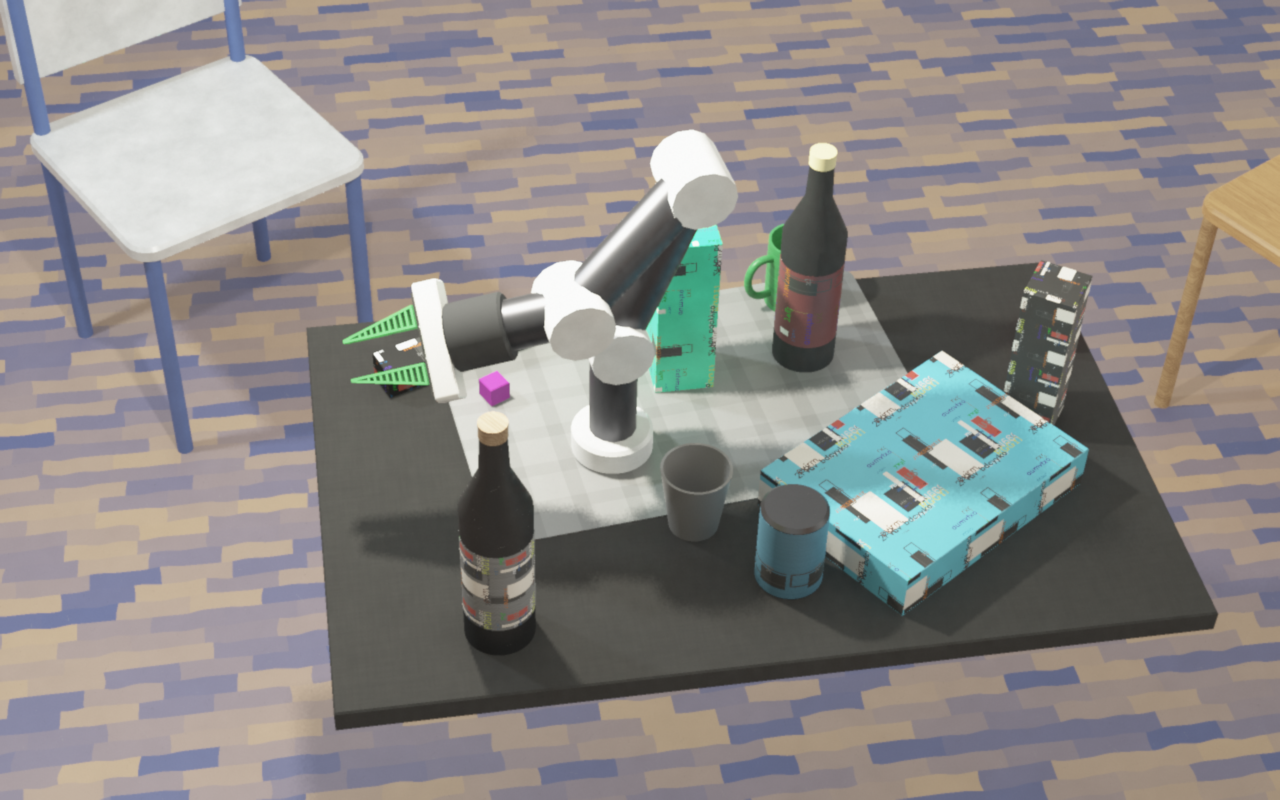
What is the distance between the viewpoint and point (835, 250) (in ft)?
7.72

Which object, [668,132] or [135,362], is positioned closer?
[135,362]

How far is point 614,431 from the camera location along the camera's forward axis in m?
2.32

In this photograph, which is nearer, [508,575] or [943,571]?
[508,575]

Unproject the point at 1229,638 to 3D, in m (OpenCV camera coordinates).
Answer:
(0.960, 0.388, 3.337)

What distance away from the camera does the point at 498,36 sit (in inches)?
180.23

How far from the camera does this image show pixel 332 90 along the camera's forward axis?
4.41 m

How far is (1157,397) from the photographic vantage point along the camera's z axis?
12.231 ft

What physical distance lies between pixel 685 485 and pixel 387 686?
0.41 meters

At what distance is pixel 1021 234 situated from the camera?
4.10m

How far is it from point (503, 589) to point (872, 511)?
0.43 m

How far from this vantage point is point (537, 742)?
3.15 metres

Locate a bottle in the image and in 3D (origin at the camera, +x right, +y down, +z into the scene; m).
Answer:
(497, 547), at (-0.141, 0.146, 2.030)

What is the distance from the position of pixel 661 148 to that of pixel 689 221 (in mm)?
84

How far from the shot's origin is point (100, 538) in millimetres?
3440

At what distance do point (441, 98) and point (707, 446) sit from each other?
2310 millimetres

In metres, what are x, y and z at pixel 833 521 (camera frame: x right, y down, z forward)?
(0.209, 0.131, 2.218)

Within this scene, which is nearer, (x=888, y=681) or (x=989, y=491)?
(x=989, y=491)
